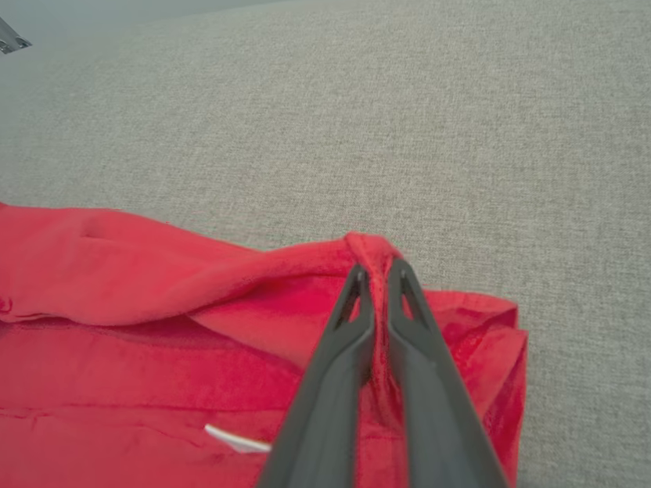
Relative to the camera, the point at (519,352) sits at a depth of 13.5 centimetres.
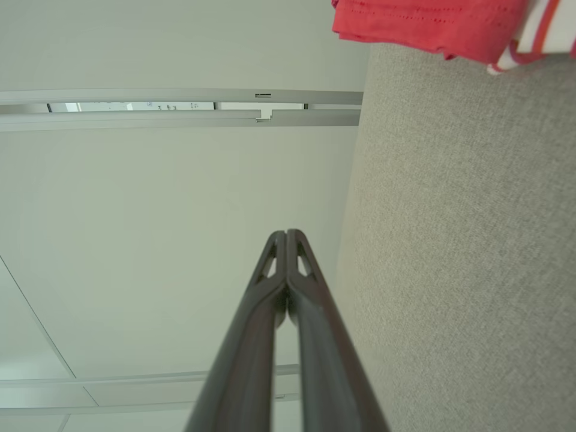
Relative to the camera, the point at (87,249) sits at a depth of 81.1 centimetres.
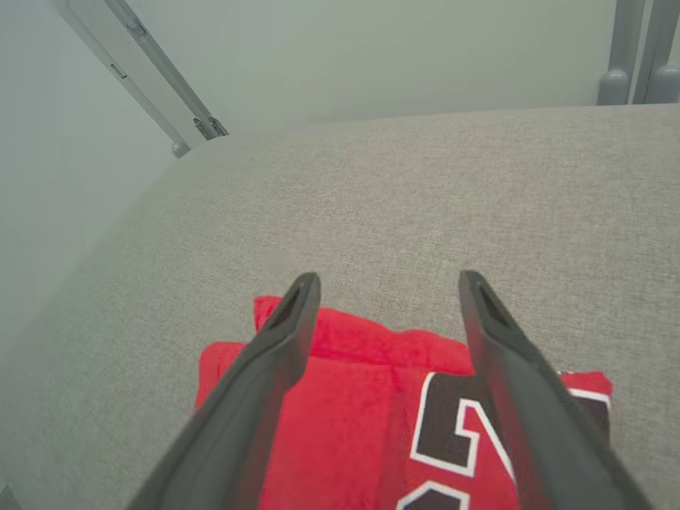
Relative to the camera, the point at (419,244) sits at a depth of 25.4 centimetres.
